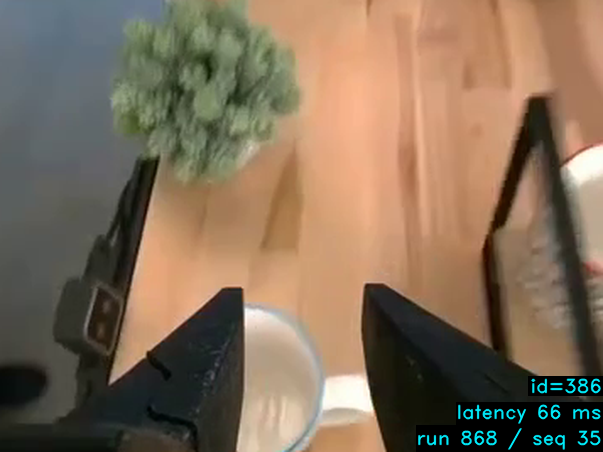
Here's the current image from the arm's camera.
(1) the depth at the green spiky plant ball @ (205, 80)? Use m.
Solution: 0.378 m.
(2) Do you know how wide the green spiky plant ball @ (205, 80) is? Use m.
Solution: 0.127 m.
